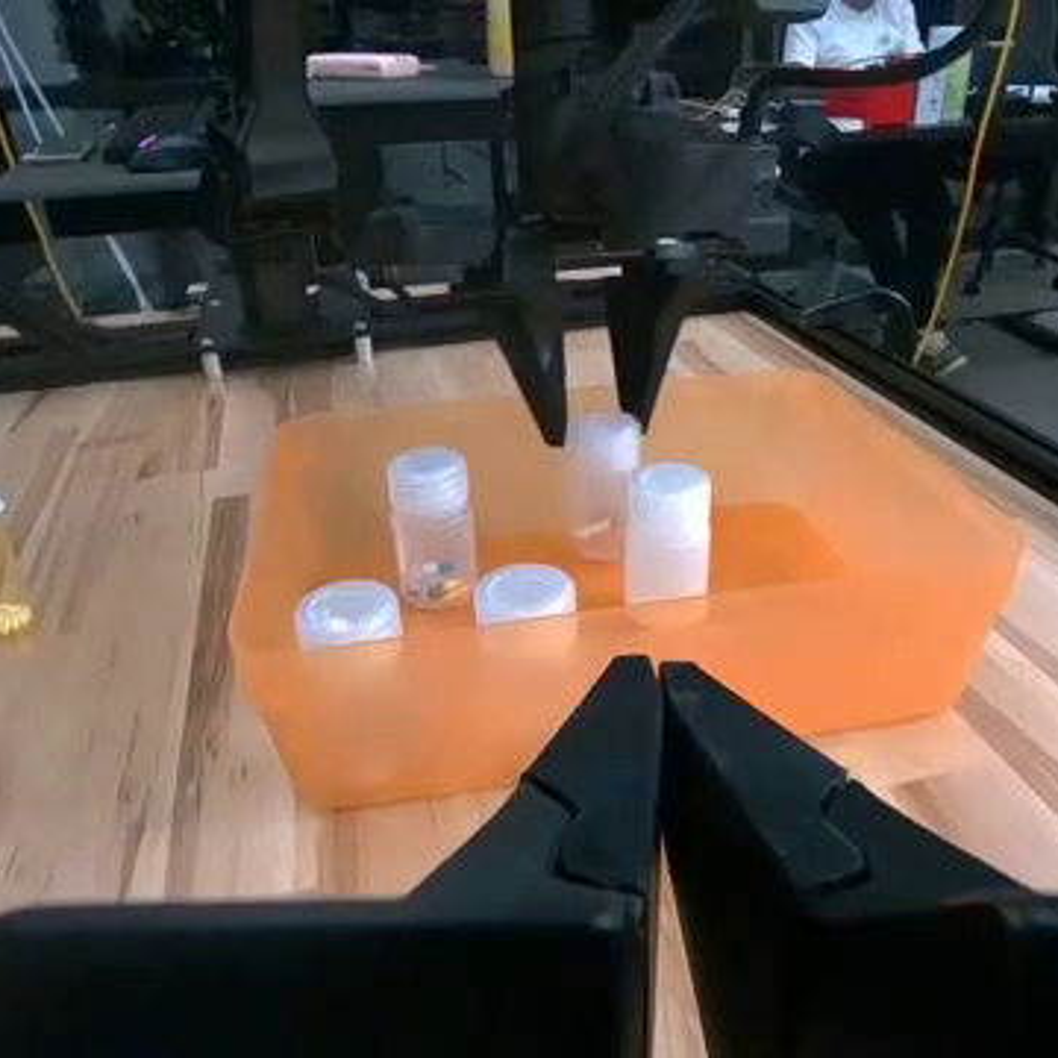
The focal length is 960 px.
Measured from the camera, the small whitish pill bottle seen at (427, 474) is 367 millimeters away.
To grasp the small whitish pill bottle seen at (427, 474), the gripper must open about 30 millimeters.
Taking its longest dimension, the small whitish pill bottle seen at (427, 474) measures about 67 millimeters.
